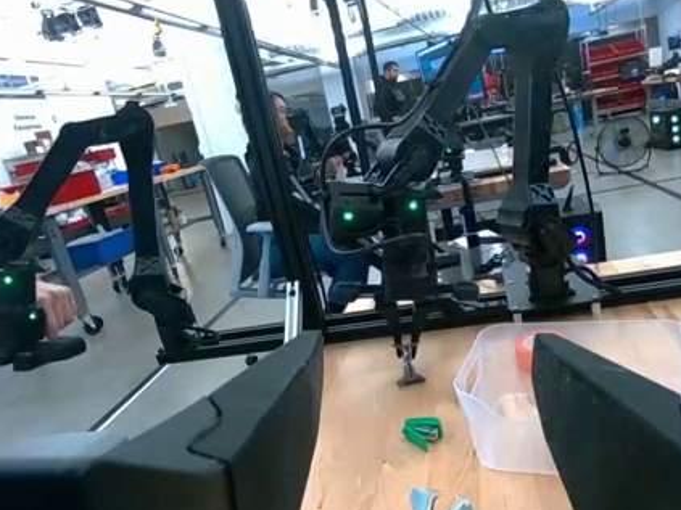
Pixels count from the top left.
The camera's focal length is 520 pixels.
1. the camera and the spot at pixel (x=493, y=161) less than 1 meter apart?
nope
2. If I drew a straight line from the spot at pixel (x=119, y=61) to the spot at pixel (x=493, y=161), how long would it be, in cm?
approx 444.3 centimeters
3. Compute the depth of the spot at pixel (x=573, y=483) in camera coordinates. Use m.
I'd say 0.084 meters.
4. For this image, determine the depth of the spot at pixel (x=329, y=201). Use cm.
The camera is 63.0 centimeters from the spot at pixel (x=329, y=201).
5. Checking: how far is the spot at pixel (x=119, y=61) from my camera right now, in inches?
207.7 inches, roughly.
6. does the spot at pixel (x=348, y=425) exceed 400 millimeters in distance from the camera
yep
